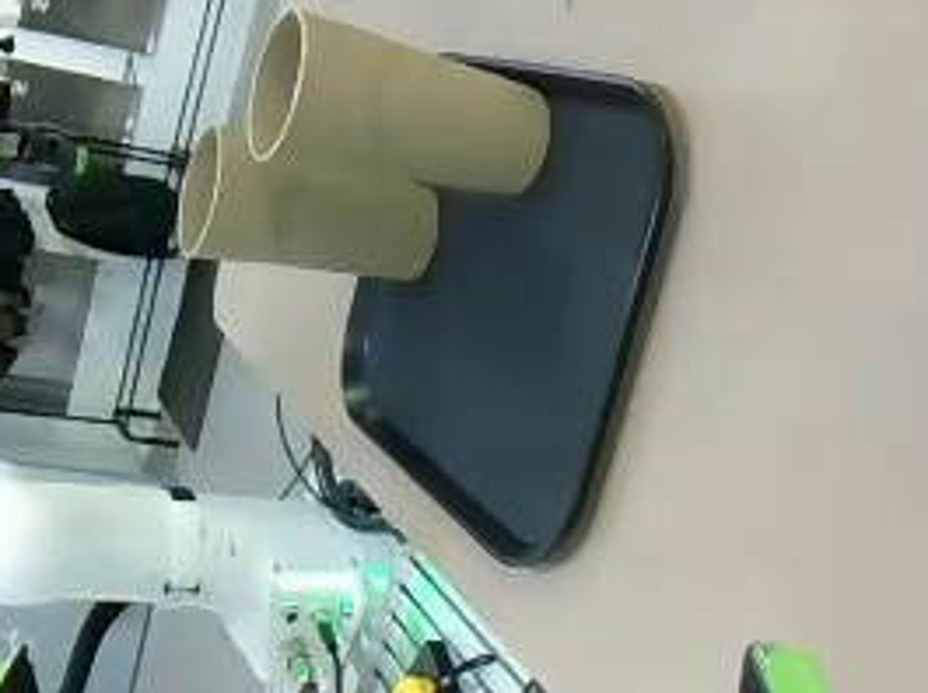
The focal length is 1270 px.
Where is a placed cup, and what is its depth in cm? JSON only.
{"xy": [341, 96], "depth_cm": 65.4}
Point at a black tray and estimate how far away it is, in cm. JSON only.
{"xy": [481, 365], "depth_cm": 75.2}
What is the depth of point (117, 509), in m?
1.104
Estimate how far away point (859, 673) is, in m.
0.443
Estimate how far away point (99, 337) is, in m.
4.628
